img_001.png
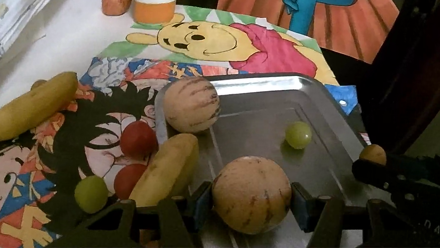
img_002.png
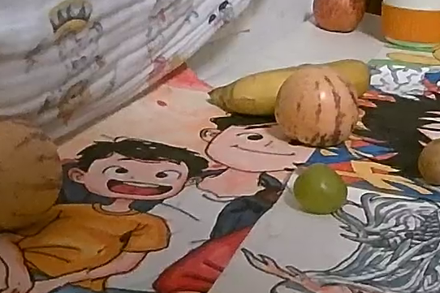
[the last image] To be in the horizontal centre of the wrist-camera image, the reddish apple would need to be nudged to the left.
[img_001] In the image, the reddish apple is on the left.
